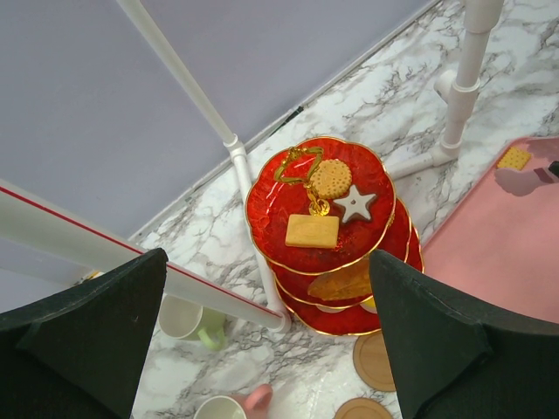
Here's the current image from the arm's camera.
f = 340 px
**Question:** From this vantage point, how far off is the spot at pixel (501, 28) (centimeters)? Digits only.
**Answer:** 67.0

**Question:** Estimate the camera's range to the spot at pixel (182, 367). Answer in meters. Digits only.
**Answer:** 0.592

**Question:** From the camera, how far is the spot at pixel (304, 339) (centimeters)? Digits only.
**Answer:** 54.9

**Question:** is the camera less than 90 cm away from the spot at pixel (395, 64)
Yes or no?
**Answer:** Yes

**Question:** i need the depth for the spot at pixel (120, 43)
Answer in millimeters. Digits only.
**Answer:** 483

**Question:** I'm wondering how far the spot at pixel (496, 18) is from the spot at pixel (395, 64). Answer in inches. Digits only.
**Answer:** 14.7

